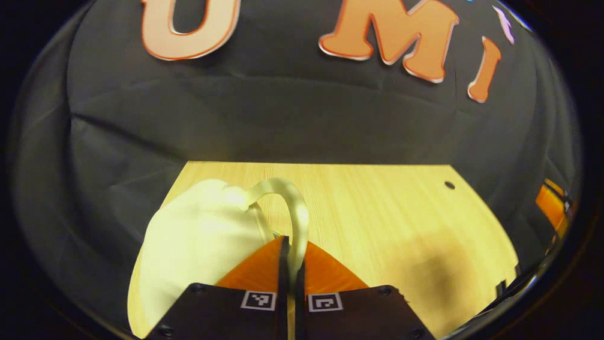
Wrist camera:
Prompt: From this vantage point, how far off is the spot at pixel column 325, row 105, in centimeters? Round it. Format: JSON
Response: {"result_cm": 40}

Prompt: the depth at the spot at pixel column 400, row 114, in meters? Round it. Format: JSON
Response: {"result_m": 0.42}

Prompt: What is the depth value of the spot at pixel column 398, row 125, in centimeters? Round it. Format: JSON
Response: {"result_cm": 45}

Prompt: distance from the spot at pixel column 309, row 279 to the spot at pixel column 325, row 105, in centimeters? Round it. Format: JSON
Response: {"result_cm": 39}

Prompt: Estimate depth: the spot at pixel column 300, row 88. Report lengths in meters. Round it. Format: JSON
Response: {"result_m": 0.37}

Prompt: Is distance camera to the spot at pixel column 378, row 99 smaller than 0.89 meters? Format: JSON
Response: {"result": true}

